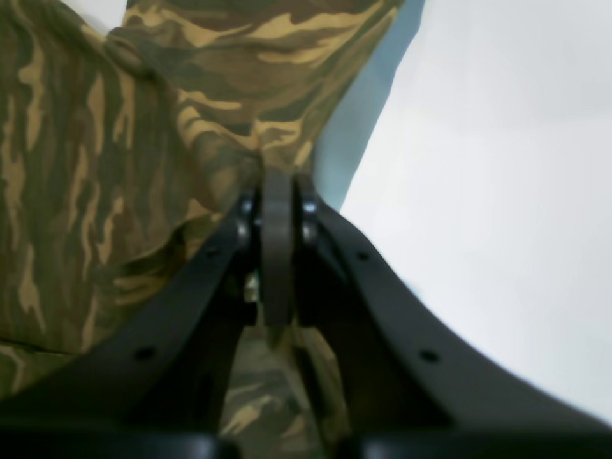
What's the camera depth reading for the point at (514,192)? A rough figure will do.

18 centimeters

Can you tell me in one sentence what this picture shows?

A crumpled piece of camouflage-patterned fabric in green, brown and tan lies on a plain white surface, with a dark, blurry gripper reaching in from the bottom.

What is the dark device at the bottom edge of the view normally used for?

It is used for grasping and moving objects.

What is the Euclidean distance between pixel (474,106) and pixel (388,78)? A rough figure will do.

5 centimeters

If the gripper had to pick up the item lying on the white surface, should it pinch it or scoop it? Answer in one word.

Pinch

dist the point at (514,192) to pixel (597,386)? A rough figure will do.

10 centimeters

